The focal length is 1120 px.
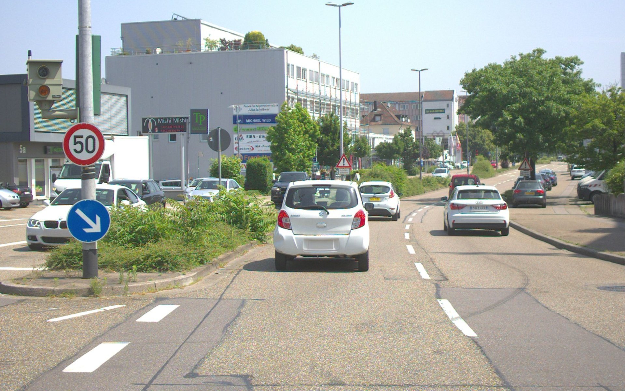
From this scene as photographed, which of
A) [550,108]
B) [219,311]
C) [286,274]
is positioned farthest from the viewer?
[550,108]

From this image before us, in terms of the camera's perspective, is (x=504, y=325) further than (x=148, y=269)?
No

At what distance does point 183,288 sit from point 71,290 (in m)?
1.75

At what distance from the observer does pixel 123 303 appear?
1383 cm

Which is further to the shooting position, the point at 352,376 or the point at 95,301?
the point at 95,301

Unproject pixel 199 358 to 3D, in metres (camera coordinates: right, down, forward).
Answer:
(-0.97, 1.44, 9.71)

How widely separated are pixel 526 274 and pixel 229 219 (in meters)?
6.36

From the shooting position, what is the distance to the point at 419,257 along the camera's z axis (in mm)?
22209

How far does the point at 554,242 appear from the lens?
2837 centimetres

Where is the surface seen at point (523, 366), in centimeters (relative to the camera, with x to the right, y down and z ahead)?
(180, 146, 938)

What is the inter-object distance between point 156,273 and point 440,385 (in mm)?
8652

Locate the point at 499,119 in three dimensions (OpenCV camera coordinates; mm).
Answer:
(10711, -4065, 63281)

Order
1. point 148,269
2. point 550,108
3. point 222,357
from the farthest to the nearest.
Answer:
point 550,108
point 148,269
point 222,357

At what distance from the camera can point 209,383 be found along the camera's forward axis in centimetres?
852

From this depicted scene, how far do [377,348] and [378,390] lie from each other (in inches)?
80.8

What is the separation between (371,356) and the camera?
9912 millimetres

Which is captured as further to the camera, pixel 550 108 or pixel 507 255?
pixel 550 108

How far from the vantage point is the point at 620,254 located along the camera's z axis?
870 inches

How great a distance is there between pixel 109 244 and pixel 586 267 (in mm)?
8580

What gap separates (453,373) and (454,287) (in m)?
7.42

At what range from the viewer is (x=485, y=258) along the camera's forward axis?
22.2 m

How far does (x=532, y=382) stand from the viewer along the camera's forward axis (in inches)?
345

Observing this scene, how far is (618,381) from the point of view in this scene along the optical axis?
8.74 metres
